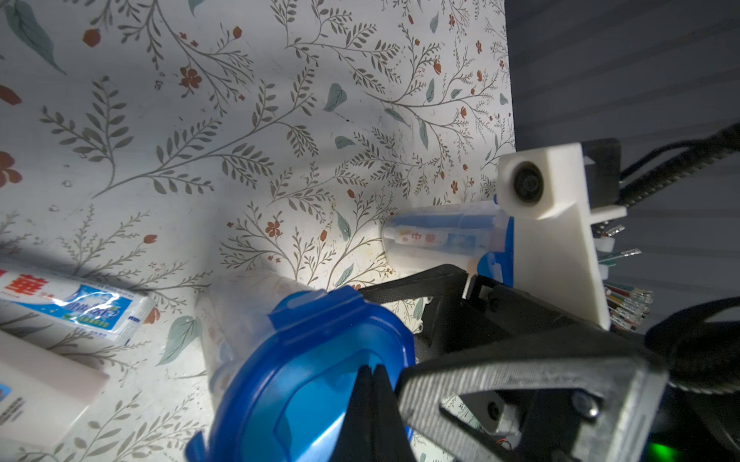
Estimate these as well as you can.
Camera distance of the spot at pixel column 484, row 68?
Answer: Close to 41.2 cm.
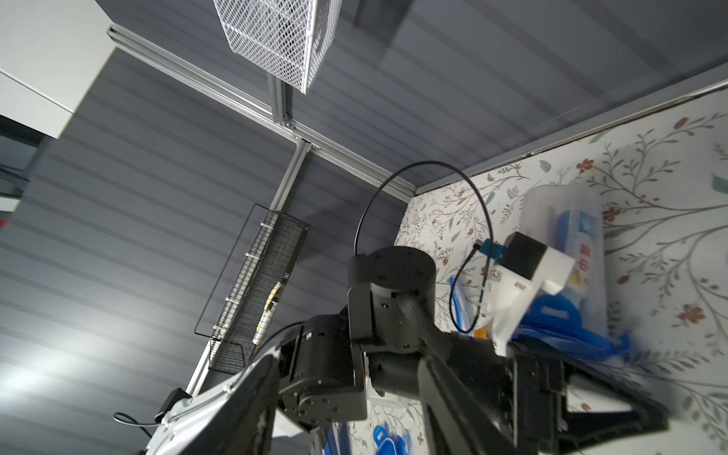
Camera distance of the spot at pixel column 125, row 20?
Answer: Close to 64.1 cm.
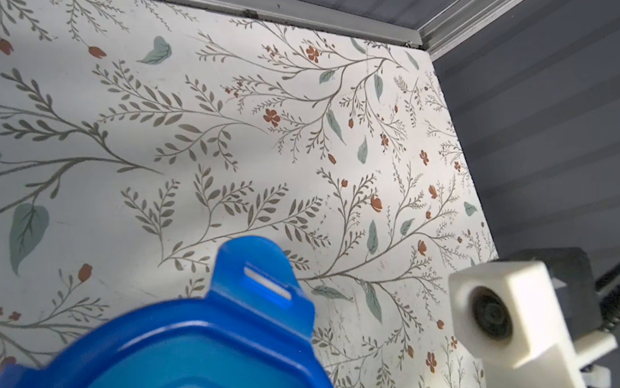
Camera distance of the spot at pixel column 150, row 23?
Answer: Close to 26.8 cm.
